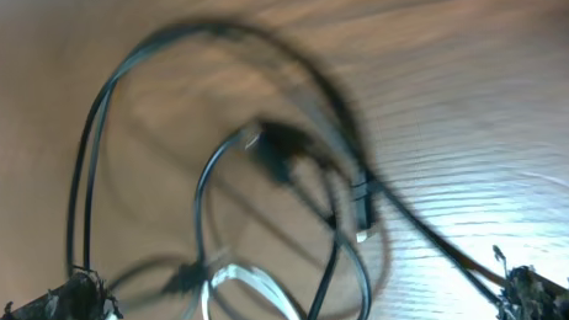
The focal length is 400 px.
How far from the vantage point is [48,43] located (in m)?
0.327

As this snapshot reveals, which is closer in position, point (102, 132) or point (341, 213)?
point (341, 213)

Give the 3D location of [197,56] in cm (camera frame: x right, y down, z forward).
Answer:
(-5.2, -6.3, 24.3)

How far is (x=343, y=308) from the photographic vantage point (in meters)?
0.229

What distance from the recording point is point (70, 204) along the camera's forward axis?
373 mm

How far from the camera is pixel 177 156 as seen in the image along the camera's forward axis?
27.5cm

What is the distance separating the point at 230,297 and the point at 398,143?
0.549 feet

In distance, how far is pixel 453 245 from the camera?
18.5 centimetres

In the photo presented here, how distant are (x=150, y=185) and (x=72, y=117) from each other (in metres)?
0.101

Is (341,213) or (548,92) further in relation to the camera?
(341,213)

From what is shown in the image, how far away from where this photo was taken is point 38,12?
0.325 meters

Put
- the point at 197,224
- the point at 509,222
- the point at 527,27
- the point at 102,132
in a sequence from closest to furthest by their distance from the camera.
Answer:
1. the point at 527,27
2. the point at 509,222
3. the point at 197,224
4. the point at 102,132

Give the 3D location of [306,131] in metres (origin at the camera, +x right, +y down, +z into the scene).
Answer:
(0.012, -0.015, 0.214)

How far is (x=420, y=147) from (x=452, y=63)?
3.9cm

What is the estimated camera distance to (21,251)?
464 millimetres

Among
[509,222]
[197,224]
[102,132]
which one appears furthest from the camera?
[102,132]

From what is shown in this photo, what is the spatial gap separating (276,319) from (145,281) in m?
0.134

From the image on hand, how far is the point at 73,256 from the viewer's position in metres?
0.396

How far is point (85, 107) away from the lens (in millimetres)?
321

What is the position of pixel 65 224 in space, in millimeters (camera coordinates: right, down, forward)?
(-210, 62, 387)

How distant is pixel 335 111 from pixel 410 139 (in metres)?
0.040

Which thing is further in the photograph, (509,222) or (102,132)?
(102,132)

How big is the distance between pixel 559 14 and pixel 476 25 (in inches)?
1.11
